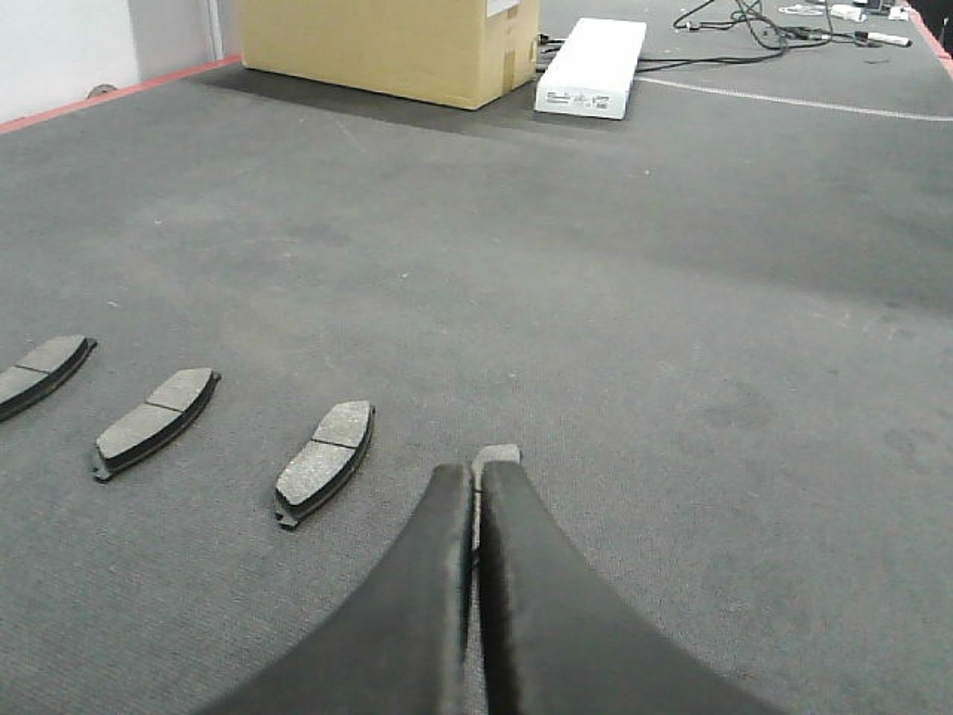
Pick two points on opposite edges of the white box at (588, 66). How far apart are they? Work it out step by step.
Real size ≈ 13.6 cm
Opposite edges: (551, 63), (634, 71)
Apparent size = √((634 - 551)² + (71 - 63)²) = 83 px
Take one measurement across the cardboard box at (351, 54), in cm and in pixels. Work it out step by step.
Real size ≈ 50.2 cm
Opposite edges: (243, 54), (535, 54)
Apparent size = 535 - 243 = 292 px
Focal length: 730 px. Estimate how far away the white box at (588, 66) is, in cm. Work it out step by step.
Depth = focal length · real size / apparent size = 730 · 13.6 / 83 = 119.6 cm
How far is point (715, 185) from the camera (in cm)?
92.3
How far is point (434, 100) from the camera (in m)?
1.167
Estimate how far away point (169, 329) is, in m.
0.598
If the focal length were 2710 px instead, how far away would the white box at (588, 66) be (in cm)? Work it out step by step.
Depth = focal length · real size / apparent size = 2710 · 13.6 / 83 = 444.0 cm
